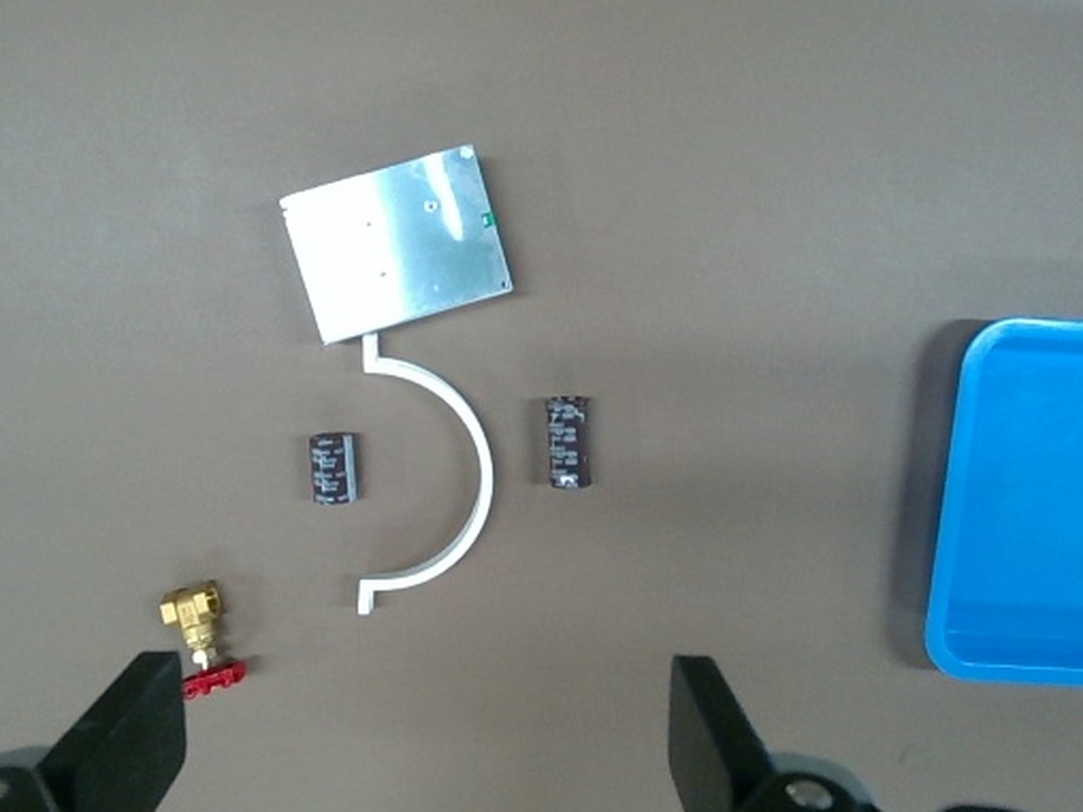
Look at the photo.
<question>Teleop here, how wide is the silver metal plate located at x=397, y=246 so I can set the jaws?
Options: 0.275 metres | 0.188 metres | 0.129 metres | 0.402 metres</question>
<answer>0.129 metres</answer>
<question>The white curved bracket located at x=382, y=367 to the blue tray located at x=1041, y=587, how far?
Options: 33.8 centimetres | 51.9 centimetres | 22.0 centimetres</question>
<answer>51.9 centimetres</answer>
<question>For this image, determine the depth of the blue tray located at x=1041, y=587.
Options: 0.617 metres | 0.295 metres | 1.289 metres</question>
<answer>0.617 metres</answer>
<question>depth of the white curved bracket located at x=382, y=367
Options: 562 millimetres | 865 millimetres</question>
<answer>562 millimetres</answer>
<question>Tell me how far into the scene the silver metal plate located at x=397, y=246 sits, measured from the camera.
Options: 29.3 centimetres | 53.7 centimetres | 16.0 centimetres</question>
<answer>53.7 centimetres</answer>
